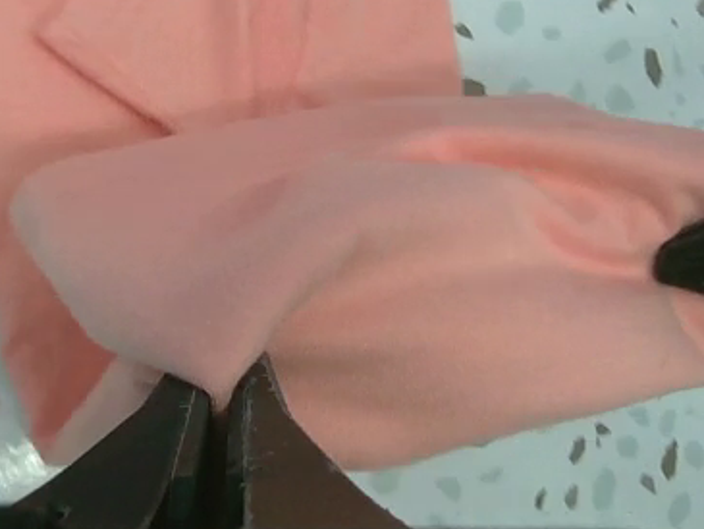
Relative to the camera, point column 656, row 267 sits at a depth of 0.22m.
From the lens, point column 701, row 174 is about 0.21m away.
The distance from the camera to point column 527, row 246 is 0.19m.
Behind point column 286, row 319, at a greater camera distance, sits point column 517, row 213, by 0.04m.
Point column 344, row 275 is at a depth of 0.16m.
distance from point column 527, row 246 to point column 344, row 275 is roughly 0.06m
Relative to the camera, point column 51, row 385 sits at a depth of 0.25m.
Taking depth into account, point column 286, row 319 and point column 517, row 213 are 0.07m apart.
